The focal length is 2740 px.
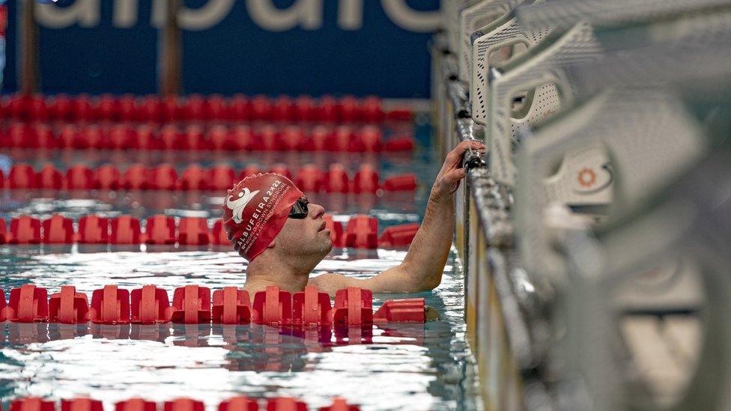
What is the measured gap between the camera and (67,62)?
3153 centimetres

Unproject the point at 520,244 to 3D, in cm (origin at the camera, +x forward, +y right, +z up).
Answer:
(690, 39, -10)

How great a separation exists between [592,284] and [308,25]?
85.8 feet

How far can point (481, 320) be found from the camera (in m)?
8.69

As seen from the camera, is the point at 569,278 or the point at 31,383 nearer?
the point at 569,278

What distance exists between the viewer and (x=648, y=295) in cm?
837

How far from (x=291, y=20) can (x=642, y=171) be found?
933 inches

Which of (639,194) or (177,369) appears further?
(177,369)

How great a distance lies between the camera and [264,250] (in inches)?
429

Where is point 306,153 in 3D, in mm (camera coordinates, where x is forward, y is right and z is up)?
(23531, -505, 450)

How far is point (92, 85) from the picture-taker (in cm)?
3150

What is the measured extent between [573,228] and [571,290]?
18 cm

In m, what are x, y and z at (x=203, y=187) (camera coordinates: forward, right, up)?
(19.45, -1.15, 0.13)

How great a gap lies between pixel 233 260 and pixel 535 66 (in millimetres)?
6211

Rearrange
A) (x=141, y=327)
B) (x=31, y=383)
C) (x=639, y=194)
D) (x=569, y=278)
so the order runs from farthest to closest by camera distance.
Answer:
(x=141, y=327) → (x=31, y=383) → (x=639, y=194) → (x=569, y=278)

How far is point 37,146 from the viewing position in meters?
23.8

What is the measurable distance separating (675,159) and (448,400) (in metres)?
1.78

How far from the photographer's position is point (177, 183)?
19.5 meters

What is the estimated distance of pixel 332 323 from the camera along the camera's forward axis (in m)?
10.7

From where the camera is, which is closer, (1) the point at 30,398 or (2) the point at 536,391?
(2) the point at 536,391

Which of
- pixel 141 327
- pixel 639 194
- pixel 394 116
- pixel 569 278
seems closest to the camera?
pixel 569 278

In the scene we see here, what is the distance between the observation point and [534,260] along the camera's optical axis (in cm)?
648

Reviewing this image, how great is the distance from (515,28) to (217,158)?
11289 millimetres
